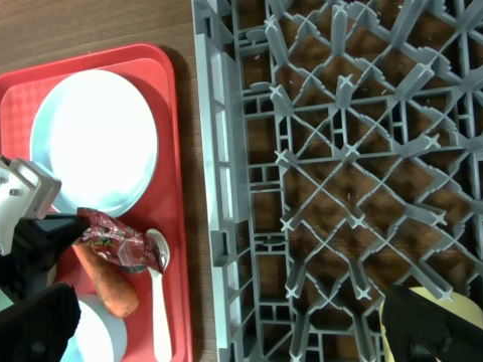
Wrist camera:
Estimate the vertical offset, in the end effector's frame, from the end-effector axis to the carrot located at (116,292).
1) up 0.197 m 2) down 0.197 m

2

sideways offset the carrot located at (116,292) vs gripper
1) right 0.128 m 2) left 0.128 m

2

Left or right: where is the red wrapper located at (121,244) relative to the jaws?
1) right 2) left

2

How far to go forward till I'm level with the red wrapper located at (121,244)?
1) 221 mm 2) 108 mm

1

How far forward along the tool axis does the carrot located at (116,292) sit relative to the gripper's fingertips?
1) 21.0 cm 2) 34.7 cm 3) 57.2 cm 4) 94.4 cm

1

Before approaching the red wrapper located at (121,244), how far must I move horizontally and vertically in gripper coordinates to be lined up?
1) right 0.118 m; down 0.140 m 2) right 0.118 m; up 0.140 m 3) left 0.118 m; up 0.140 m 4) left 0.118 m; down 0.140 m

4

